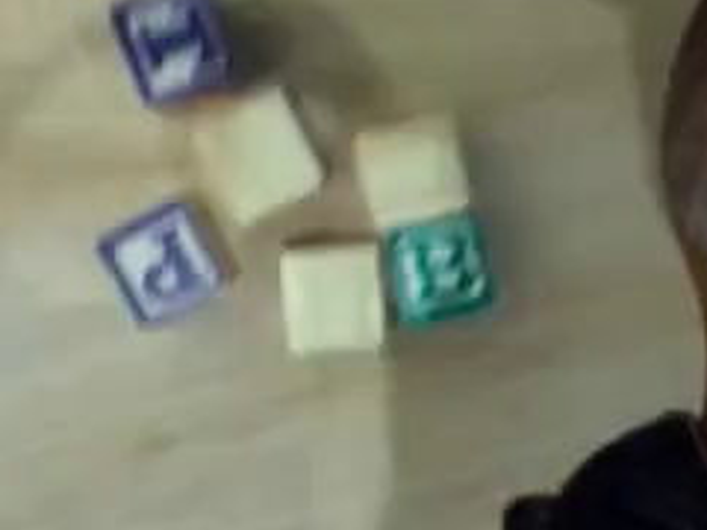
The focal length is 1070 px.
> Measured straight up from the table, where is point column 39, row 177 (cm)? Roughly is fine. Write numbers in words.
zero centimetres
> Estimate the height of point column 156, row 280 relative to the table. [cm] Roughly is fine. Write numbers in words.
three centimetres
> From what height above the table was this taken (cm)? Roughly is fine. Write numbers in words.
thirty-six centimetres
